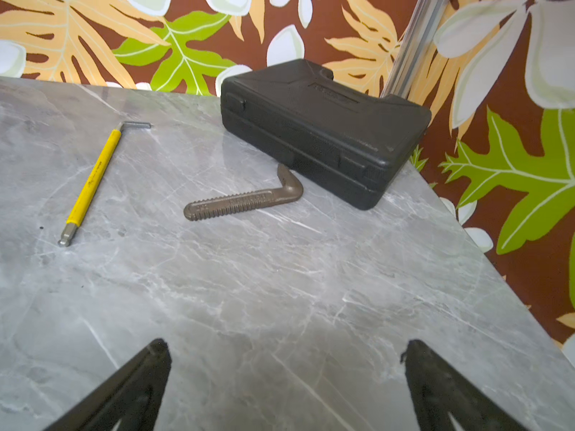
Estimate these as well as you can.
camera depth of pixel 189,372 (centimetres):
14.8
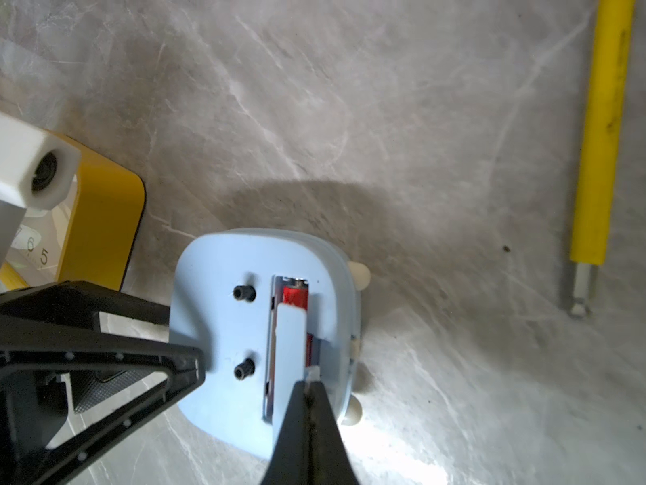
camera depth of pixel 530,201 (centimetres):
11.8
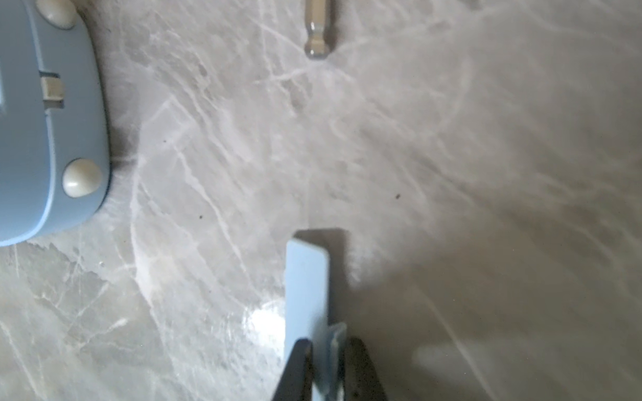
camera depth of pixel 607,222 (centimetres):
7.2
